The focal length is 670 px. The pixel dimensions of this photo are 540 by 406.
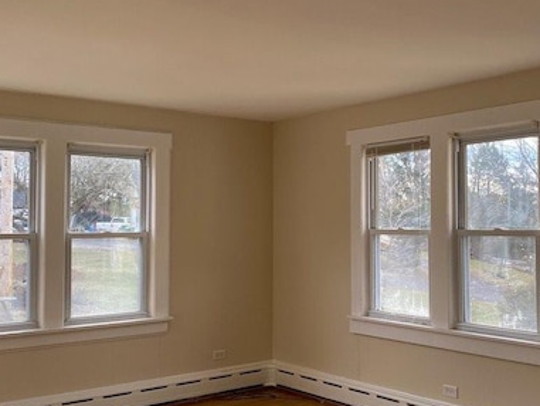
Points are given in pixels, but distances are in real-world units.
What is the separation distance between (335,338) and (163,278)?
1.53m

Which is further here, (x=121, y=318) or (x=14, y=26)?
(x=121, y=318)

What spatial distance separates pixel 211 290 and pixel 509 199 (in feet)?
9.06

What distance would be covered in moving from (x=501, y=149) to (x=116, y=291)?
321cm

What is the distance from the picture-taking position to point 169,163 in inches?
227

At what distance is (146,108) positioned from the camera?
568 cm

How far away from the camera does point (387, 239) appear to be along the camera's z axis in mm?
5369

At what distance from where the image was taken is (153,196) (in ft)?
18.7

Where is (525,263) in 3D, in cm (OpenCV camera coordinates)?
(169, 40, 437)

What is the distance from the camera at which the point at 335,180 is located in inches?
226

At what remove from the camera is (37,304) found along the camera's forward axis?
17.1 ft

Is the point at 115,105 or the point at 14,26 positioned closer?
the point at 14,26

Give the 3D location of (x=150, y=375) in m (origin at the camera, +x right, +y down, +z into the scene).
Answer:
(-0.98, 1.43, 5.67)

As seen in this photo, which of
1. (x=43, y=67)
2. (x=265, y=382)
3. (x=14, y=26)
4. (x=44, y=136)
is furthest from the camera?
(x=265, y=382)

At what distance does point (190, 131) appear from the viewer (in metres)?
5.91

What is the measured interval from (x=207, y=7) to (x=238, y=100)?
2.20 m

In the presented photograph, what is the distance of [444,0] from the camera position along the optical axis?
300 cm

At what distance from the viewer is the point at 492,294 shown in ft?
15.0

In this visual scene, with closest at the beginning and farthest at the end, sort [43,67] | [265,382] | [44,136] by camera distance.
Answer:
[43,67], [44,136], [265,382]

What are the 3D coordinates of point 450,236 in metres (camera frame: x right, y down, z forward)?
(1.29, 0.24, 4.77)

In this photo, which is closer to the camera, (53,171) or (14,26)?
(14,26)

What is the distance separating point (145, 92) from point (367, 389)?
2.90 m

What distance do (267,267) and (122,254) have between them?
1.40m
